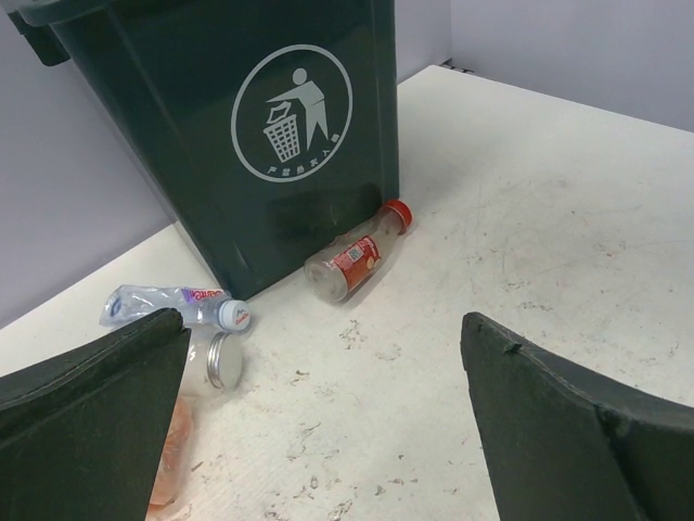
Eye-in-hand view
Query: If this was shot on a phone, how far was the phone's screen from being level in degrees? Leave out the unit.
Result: 45
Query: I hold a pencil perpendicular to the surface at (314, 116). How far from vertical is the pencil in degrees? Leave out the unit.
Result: 86
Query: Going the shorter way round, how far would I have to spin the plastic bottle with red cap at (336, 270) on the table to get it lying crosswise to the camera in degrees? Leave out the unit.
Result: 44
